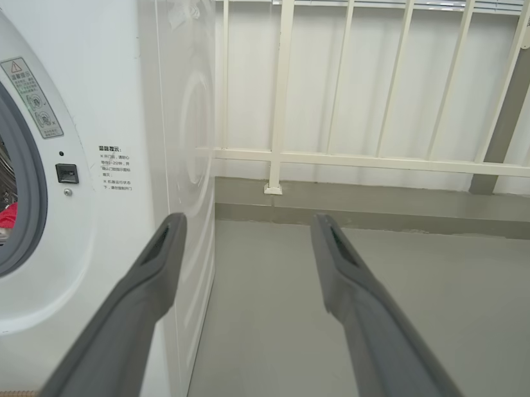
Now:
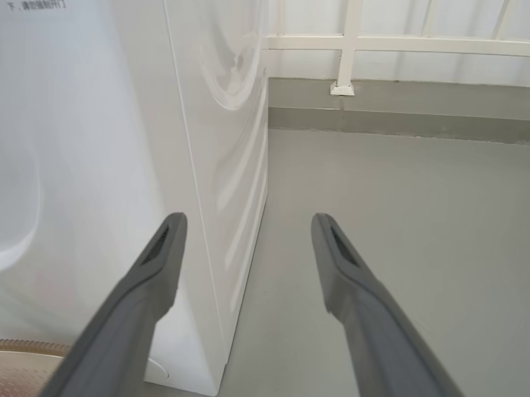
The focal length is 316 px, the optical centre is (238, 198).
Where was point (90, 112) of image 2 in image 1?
[130, 229]
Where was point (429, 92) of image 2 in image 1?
[339, 193]
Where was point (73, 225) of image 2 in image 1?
[99, 290]
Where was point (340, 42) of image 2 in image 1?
[269, 156]
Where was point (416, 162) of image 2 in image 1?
hidden
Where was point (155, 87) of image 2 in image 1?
[160, 217]
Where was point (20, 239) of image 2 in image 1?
[48, 304]
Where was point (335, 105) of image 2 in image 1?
[267, 202]
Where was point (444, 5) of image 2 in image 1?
[343, 132]
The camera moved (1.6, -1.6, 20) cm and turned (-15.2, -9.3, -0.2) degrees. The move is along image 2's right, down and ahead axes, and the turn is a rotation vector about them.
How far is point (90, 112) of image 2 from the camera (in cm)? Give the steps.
In image 1: (130, 229)
Lens distortion: small
Corrected for the turn = (130, 229) rotated by (15.2, 9.3, 0.2) degrees = (184, 145)
Shift in x = 184 − 90 = 94 px
Pixels from centre = 184 − 238 = -54 px
Depth = (focal length × move right − pixels from centre × move ahead) ÷ shift = (316 × 1.6 − (-54) × 20) ÷ 94 = (505.6 − (-1080)) ÷ 94 = 1585.6 ÷ 94 = 16.9 cm
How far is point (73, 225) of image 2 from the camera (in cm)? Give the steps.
In image 1: (99, 290)
Lens distortion: small
Corrected for the turn = (99, 290) rotated by (15.2, 9.3, 0.2) degrees = (161, 201)
Shift in x = 161 − 73 = 88 px
Pixels from centre = 161 − 238 = -77 px
Depth = (focal length × move right − pixels from centre × move ahead) ÷ shift = (316 × 1.6 − (-77) × 20) ÷ 88 = (505.6 − (-1540)) ÷ 88 = 2045.6 ÷ 88 = 23.2 cm
